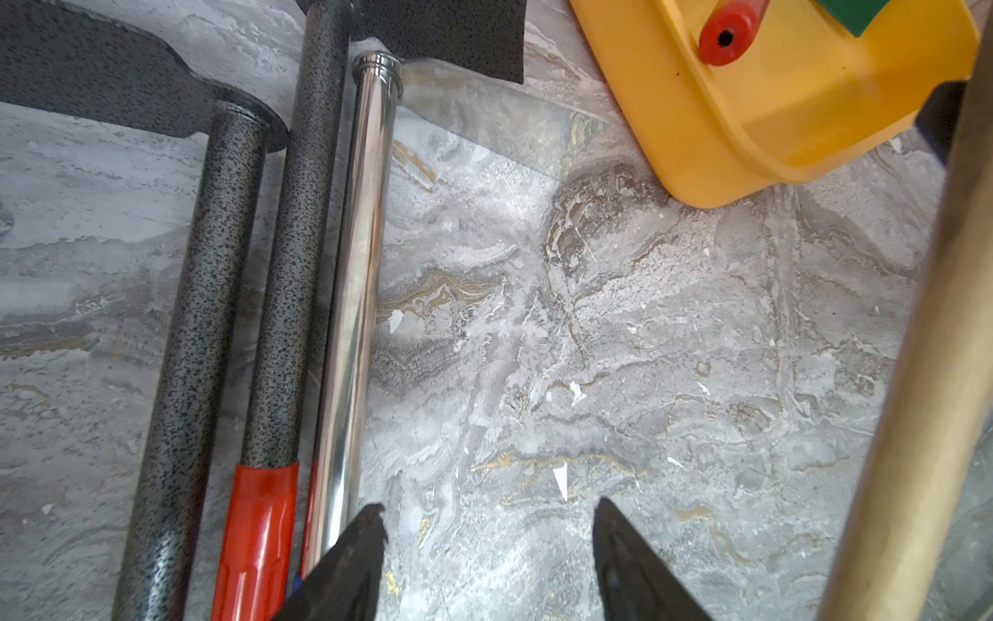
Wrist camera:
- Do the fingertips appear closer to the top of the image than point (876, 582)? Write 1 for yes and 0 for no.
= 1
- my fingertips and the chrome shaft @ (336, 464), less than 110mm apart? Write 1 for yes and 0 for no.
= 1
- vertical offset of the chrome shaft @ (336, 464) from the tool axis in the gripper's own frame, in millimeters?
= down by 34
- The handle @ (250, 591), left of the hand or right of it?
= left
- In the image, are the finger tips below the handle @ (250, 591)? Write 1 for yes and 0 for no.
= 0
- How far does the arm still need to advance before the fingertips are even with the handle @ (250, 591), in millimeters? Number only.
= 14
